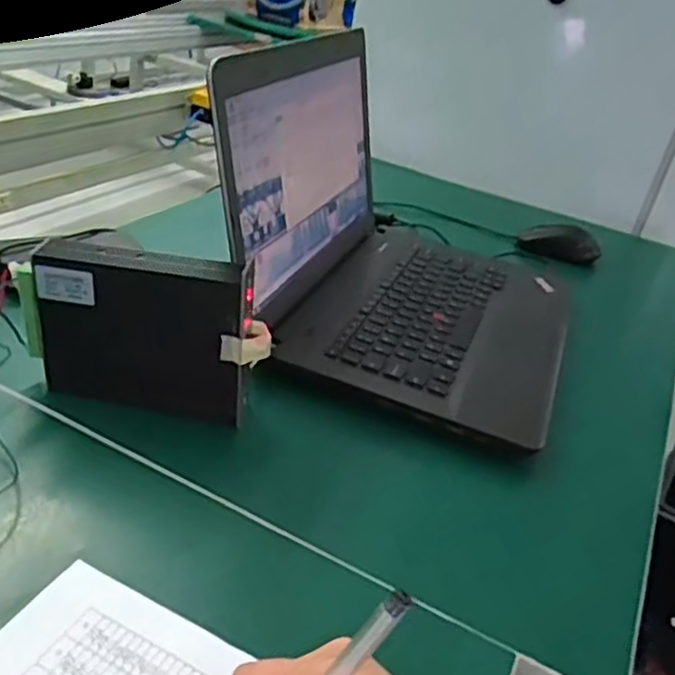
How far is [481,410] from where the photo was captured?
57.1 cm

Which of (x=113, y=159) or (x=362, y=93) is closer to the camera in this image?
(x=362, y=93)

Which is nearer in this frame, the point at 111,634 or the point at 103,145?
the point at 111,634

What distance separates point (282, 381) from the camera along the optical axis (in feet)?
1.854

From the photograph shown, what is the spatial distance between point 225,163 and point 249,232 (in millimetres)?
66

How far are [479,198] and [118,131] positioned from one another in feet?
3.773

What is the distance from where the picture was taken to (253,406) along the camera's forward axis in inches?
21.52

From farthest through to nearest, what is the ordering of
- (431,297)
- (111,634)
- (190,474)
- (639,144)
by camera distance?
(639,144), (431,297), (190,474), (111,634)

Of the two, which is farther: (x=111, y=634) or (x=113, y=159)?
(x=113, y=159)

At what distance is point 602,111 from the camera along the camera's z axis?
1.179 meters

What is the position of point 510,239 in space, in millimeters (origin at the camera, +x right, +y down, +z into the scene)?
(233, -131, 959)

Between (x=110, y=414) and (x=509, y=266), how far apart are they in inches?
19.44

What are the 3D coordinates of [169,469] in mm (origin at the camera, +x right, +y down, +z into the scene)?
(-117, 92, 497)

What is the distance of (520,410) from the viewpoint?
1.917ft

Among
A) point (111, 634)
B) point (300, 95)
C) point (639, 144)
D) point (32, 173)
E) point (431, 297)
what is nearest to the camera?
point (111, 634)

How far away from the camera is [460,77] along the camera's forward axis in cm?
134.1

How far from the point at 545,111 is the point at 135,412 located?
1.011 m

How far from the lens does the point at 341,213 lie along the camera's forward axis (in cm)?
76.9

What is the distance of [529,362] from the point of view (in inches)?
25.34

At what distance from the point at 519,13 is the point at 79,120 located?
3.494 feet

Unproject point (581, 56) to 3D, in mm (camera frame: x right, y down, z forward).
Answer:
(403, -464, 1179)

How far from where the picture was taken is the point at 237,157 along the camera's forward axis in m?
0.543

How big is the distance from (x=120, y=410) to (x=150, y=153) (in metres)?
1.542
